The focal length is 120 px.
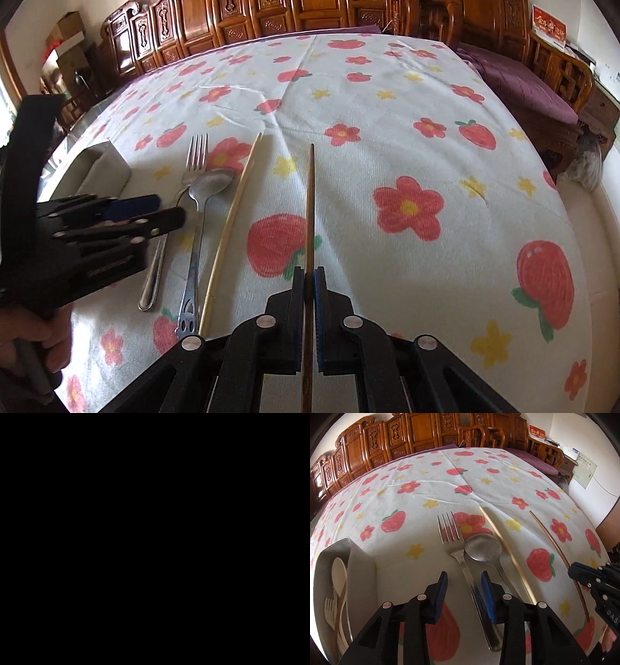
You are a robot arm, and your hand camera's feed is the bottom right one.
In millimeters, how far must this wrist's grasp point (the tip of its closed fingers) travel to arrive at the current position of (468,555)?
26

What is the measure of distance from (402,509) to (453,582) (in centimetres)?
15.9

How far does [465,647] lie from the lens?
88 mm

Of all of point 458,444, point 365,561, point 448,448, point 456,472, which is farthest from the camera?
point 458,444

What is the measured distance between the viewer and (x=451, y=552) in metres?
0.14

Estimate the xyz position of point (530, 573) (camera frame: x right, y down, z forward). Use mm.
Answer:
(82, 36, 131)

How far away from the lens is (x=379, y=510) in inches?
7.50

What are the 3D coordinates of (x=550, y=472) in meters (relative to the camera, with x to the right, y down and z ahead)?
(0.695, -0.588, 0.639)

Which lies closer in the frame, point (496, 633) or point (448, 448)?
point (496, 633)

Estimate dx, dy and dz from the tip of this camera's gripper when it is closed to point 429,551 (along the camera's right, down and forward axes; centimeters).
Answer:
(-4.4, -2.6, 1.5)

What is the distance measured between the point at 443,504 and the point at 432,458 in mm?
301

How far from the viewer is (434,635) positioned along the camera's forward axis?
0.310ft

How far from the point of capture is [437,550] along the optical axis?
0.15 meters

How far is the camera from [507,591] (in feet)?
0.39

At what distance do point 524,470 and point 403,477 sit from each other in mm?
378

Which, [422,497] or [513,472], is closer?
[422,497]

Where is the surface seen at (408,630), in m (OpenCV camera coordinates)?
(-0.030, 0.046, 0.046)

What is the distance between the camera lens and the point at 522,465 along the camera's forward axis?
1.088 feet

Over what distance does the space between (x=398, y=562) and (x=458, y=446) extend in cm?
105.9

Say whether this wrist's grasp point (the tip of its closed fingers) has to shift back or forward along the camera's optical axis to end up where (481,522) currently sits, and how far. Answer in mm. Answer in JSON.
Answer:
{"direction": "forward", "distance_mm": 41}

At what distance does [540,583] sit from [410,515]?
0.22 metres

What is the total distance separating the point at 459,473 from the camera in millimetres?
255

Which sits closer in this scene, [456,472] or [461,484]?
[461,484]

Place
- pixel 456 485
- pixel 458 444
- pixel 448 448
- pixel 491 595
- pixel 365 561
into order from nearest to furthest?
pixel 491 595 → pixel 365 561 → pixel 456 485 → pixel 448 448 → pixel 458 444

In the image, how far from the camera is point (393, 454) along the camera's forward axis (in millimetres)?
698

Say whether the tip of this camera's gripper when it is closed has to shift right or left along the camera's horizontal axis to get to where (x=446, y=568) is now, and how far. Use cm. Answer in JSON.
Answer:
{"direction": "left", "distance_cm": 2.0}

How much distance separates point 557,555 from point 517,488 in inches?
6.66
